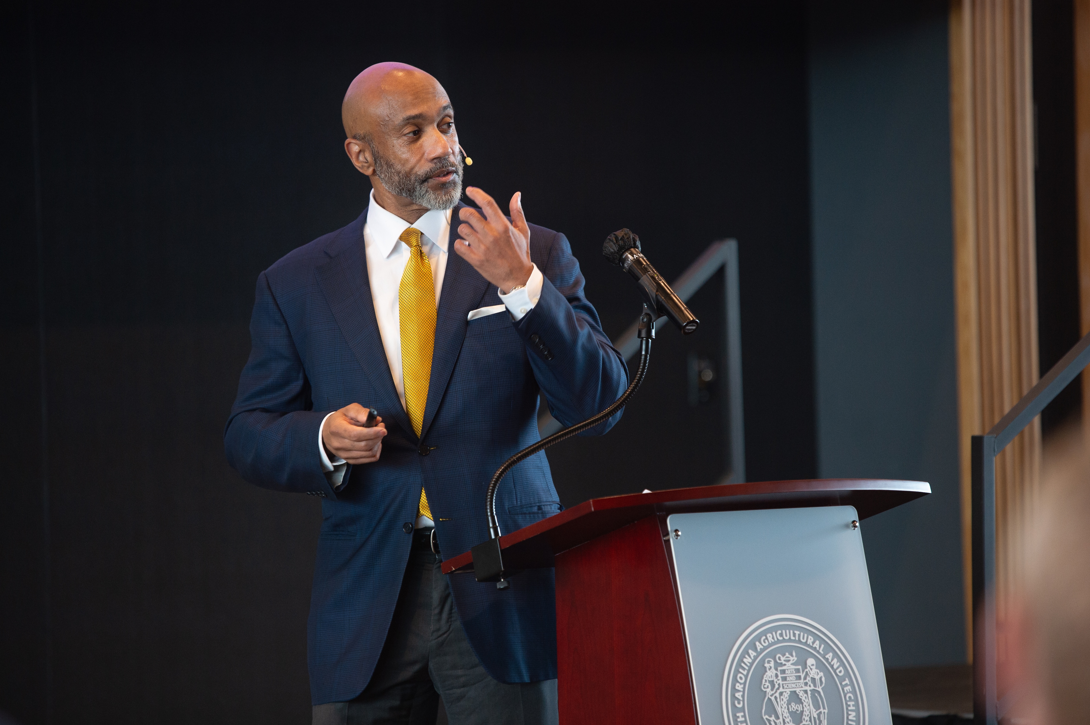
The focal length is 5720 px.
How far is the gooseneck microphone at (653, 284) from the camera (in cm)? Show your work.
Edges: (610, 234), (694, 330)
Physical size parallel to the image plane ≈ 18.6 cm
Size in the image = √((694 − 610)² + (330 − 234)²) = 128 px
Distance = focal length × physical size ÷ size in the image = 5720 × 18.6 ÷ 128 = 831.2 cm
